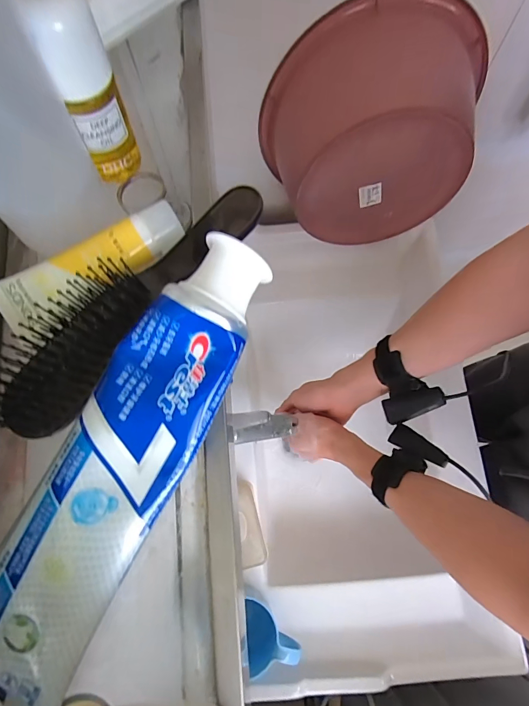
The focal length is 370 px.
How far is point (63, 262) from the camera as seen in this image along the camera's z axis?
0.570 ft

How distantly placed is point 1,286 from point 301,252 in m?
0.557

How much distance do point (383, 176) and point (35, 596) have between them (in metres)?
0.586

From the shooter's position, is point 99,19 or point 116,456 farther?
point 99,19

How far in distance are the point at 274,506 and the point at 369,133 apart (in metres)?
0.571

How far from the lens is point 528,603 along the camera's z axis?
0.862 feet

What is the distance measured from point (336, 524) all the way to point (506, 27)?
72.6 cm

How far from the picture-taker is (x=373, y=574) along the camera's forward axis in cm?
53.2

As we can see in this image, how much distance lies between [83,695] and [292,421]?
404 mm

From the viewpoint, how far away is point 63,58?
0.513 ft

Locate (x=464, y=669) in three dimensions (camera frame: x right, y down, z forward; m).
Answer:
(0.272, 0.431, 0.457)

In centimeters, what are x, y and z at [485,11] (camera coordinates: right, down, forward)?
(26.0, -39.5, 49.6)

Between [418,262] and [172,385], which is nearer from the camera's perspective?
[172,385]

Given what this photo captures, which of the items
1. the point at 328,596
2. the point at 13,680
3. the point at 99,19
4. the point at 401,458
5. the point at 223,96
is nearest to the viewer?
the point at 13,680

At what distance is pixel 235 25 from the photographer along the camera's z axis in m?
0.485

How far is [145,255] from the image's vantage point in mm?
179

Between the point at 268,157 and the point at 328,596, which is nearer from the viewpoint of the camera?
the point at 328,596

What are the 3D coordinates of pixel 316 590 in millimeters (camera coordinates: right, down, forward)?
(78, 358, 516)

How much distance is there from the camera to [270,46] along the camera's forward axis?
20.22 inches

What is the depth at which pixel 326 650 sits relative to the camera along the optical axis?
1.533ft

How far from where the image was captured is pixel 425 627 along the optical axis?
485 mm

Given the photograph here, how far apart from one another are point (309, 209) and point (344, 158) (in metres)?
0.087

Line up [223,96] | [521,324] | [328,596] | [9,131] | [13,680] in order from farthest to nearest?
[223,96], [328,596], [521,324], [9,131], [13,680]
